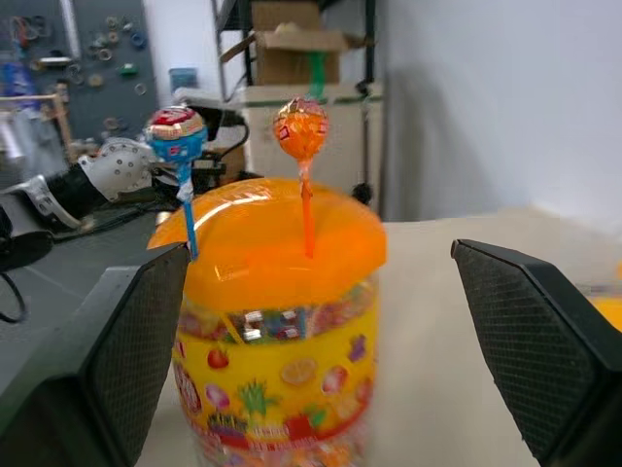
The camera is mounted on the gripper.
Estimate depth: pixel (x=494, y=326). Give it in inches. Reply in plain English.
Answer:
Pixel (x=494, y=326) sits about 3.3 inches away.
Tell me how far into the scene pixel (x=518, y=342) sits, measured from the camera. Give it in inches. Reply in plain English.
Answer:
Roughly 2.9 inches.
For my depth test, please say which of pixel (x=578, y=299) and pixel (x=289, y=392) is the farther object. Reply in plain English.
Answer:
Pixel (x=289, y=392) sits farther back.
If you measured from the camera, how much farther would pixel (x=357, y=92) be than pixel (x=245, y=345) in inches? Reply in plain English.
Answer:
Roughly 36.6 inches farther from the camera.
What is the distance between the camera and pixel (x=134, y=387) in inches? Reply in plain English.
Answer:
About 2.6 inches from the camera.
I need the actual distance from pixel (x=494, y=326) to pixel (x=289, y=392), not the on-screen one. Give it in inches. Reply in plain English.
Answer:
approx 5.9 inches
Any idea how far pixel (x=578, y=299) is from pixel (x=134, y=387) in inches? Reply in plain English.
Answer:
Best guess: 3.1 inches.
